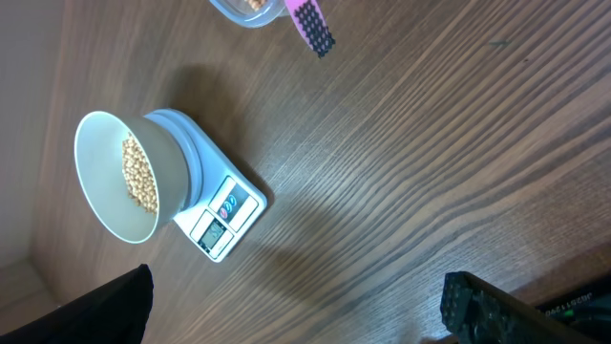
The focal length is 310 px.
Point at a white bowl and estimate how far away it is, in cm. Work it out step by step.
Position in the image: (102, 130)
Edge pixels: (88, 115), (168, 222)
Size in the image = √((168 - 88)² + (222 - 115)²) = 134 px
Physical size ≈ 15.9 cm
Depth = focal length · physical size / size in the image = 310 · 15.9 / 134 = 36.8 cm
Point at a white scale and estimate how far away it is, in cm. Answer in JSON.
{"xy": [225, 204], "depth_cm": 41.0}
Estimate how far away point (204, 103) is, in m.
0.41
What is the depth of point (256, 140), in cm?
38.1
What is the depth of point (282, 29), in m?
0.33
